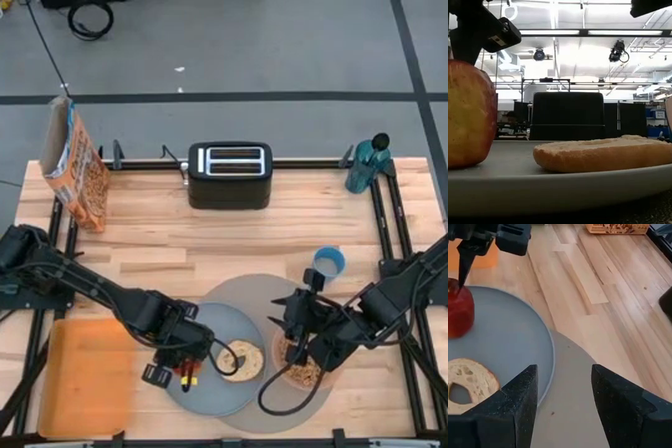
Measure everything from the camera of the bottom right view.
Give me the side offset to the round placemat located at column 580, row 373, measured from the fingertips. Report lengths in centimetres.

right 4.3

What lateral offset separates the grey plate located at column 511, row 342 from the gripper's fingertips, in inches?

left 2.8

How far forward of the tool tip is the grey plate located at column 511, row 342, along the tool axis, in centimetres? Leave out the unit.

21.3

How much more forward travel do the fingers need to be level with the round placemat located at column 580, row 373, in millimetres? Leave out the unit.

191

